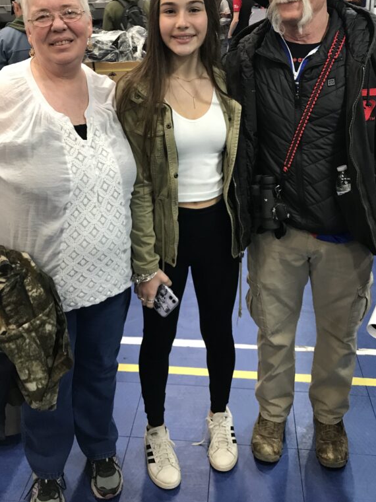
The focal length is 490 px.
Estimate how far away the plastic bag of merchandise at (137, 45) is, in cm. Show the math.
Edges: (132, 27), (141, 58)
True size ≈ 34.8 cm
Size in pixels = √((141 − 132)² + (58 − 27)²) = 32 px
Distance = focal length × true size / size in pixels = 490 × 34.8 / 32 = 532.9 cm
